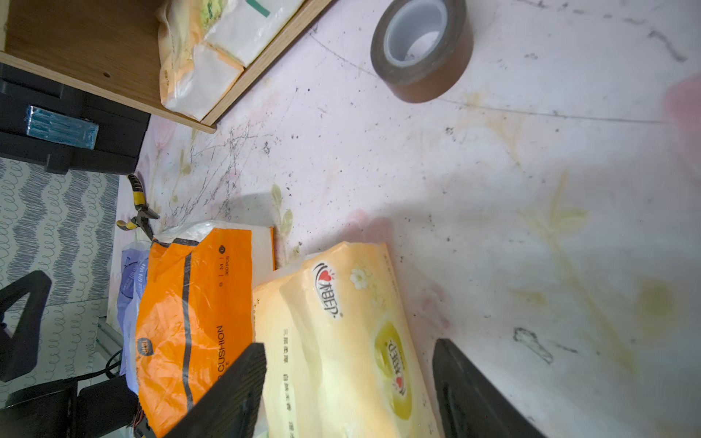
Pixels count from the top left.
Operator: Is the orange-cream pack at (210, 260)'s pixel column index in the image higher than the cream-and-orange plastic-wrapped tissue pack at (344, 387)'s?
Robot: No
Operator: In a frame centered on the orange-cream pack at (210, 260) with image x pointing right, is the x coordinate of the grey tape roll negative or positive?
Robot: Positive
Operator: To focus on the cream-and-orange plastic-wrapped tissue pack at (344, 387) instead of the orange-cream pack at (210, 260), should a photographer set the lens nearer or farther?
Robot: Nearer
